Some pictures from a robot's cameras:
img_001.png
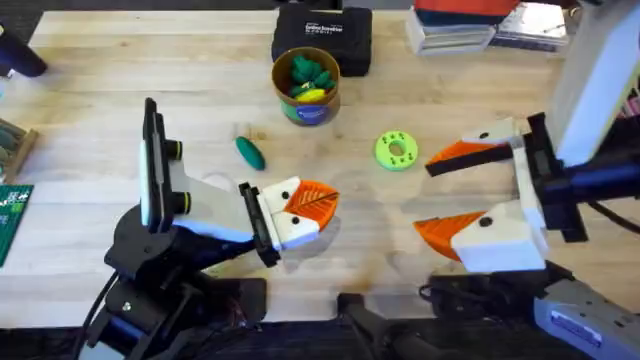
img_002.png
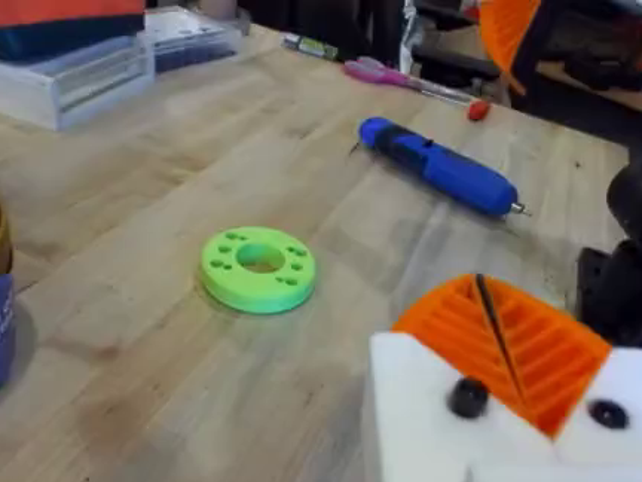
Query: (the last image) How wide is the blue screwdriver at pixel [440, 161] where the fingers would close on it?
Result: I'd put it at 4.5 cm.
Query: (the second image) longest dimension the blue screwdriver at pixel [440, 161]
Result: It's about 21.8 cm long.
